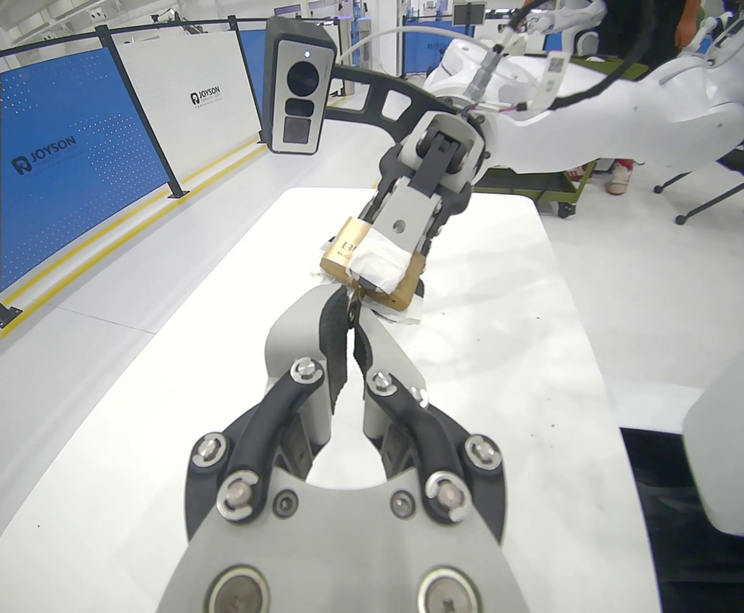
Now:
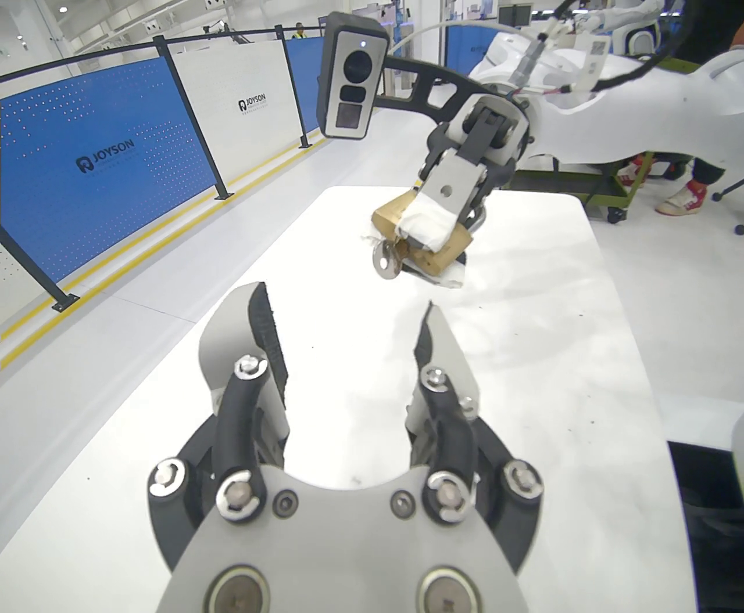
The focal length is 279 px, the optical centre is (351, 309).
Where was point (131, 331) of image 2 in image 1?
[81, 345]
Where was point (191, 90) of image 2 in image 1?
[138, 82]
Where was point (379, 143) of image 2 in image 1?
[339, 142]
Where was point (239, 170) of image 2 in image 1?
[194, 167]
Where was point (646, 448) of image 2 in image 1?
[602, 444]
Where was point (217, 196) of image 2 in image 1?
[171, 194]
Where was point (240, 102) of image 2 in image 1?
[193, 95]
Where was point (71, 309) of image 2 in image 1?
[13, 323]
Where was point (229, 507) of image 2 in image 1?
on the gripper
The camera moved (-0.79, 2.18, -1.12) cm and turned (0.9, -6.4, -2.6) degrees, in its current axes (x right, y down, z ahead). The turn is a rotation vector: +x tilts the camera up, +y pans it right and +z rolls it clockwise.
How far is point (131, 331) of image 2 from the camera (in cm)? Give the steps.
In image 1: (81, 345)
Lens distortion: too large to triangulate
Estimated depth ≈ 138.1 cm
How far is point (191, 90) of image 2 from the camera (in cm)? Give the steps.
In image 1: (138, 82)
Lens distortion: too large to triangulate
Estimated depth ≈ 195.5 cm
